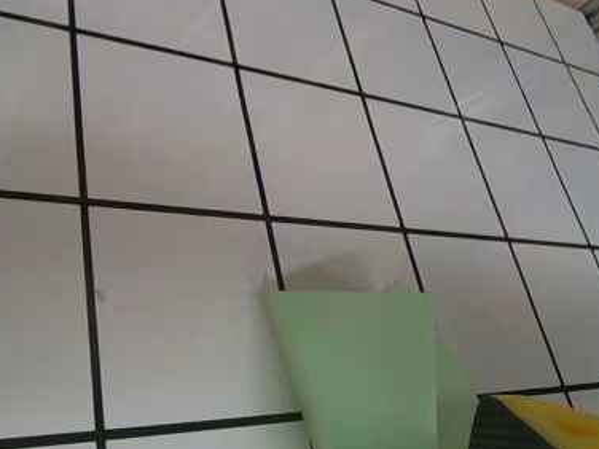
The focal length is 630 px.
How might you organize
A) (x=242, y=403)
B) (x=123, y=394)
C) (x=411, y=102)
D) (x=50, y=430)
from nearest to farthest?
1. (x=50, y=430)
2. (x=123, y=394)
3. (x=242, y=403)
4. (x=411, y=102)

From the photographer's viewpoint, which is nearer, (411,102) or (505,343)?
(505,343)

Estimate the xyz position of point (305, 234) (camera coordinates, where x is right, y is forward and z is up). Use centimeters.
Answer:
(0.2, 34.4, -0.5)

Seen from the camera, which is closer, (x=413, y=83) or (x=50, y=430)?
(x=50, y=430)

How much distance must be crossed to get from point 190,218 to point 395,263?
0.434ft

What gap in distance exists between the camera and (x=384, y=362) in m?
0.336

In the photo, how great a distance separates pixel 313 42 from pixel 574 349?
26.5 cm

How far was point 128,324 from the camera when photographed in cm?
26.1

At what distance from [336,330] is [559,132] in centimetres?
34.7

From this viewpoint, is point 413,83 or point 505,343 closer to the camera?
point 505,343

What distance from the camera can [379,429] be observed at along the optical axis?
316 millimetres

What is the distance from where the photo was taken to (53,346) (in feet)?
0.780

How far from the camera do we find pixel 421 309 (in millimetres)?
368

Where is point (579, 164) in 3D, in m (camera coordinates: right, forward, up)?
(0.235, 0.567, 0.051)

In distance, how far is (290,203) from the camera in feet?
1.140

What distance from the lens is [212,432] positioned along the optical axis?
0.866 feet

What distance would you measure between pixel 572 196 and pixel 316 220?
0.275 meters

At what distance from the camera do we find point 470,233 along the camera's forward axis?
0.432m

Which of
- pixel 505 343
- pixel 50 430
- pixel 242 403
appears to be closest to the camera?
pixel 50 430

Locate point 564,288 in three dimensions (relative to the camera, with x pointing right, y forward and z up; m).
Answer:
(0.182, 0.467, -0.044)

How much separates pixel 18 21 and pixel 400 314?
9.93 inches

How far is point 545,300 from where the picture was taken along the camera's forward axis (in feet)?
1.468

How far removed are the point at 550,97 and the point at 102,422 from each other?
1.648 feet
